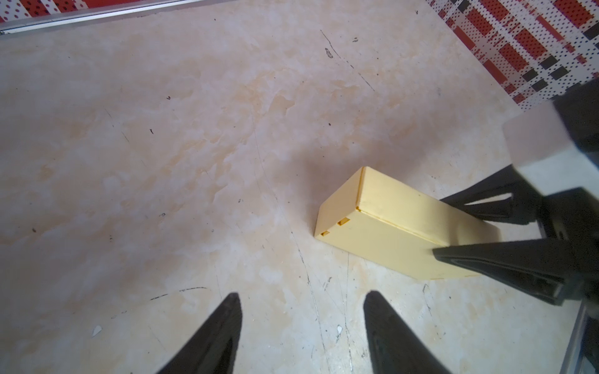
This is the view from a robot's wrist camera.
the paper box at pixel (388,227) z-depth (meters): 0.17
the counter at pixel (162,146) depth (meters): 0.24
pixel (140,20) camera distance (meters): 0.29
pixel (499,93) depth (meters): 0.48
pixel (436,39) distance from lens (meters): 0.48
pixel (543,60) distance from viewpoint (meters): 0.47
